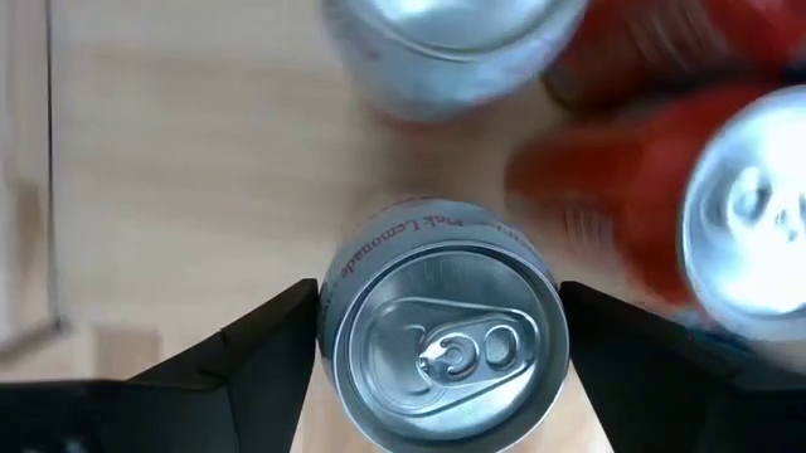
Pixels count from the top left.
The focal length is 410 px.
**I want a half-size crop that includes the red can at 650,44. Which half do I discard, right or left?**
Left.

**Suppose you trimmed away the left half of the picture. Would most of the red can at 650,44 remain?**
Yes.

